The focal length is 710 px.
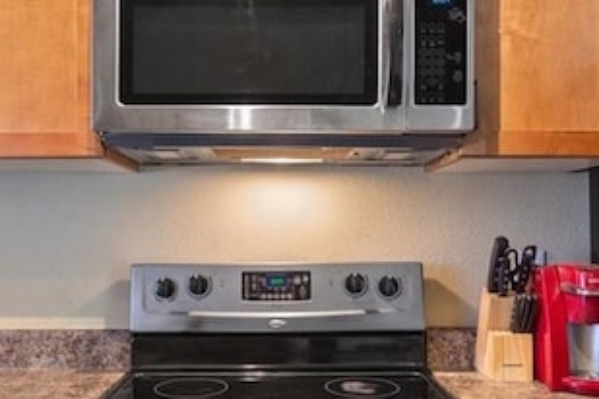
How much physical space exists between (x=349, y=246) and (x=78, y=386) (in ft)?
2.41

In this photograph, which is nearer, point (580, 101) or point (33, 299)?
point (580, 101)

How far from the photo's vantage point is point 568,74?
1.47 meters

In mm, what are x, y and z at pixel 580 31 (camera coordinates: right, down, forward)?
(565, -335, 1475)

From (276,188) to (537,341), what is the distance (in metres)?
0.73

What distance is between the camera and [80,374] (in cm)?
171

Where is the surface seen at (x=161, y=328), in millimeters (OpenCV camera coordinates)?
(-333, 312, 1694)

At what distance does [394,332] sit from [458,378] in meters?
0.18

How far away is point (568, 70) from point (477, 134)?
0.73ft

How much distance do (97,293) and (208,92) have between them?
0.69 metres

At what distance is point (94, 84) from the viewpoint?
138 centimetres

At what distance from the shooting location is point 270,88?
1.39 m

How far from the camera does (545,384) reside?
5.22 feet

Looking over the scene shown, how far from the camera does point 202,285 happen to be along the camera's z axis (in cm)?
171

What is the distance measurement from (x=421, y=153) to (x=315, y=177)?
0.31 meters

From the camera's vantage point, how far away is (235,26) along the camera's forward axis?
1.39 metres

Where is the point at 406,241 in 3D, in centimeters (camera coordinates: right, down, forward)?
(27, 11, 181)

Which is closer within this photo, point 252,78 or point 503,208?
point 252,78

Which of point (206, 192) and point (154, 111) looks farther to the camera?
point (206, 192)

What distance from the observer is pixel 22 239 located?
179 cm

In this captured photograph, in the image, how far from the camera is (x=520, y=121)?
146 centimetres
